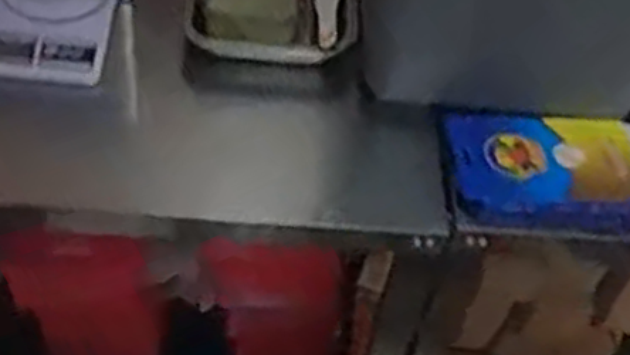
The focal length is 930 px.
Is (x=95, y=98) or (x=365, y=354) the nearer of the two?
(x=95, y=98)

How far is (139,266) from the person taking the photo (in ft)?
4.774

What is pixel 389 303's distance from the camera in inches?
45.36

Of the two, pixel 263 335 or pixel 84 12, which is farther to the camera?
pixel 263 335

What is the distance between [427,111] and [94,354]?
2.607 ft

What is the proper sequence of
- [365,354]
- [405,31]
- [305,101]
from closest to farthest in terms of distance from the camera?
1. [405,31]
2. [305,101]
3. [365,354]

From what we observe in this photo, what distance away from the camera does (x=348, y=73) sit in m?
1.018

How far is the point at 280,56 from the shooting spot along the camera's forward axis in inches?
40.48

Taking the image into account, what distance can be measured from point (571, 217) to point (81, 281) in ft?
2.736

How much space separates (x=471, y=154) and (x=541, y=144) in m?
0.077

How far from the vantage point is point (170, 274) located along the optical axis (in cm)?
146.1

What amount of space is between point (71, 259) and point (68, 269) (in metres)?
0.023

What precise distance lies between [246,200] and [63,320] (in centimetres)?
51.1

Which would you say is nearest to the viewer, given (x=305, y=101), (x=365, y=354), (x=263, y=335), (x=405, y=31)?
(x=405, y=31)

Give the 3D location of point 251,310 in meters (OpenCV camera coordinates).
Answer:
(-0.101, 0.211, 1.471)

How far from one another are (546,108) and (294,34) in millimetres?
282

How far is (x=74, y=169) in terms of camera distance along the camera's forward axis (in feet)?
3.667

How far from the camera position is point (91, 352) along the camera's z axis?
1.526 metres

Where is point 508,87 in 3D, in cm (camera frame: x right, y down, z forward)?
(20.0, -9.3, 96.9)

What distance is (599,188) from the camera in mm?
928

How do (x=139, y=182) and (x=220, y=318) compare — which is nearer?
(x=139, y=182)

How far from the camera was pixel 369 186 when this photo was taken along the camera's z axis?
1.082m

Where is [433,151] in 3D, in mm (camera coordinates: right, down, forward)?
(130, -29, 1028)
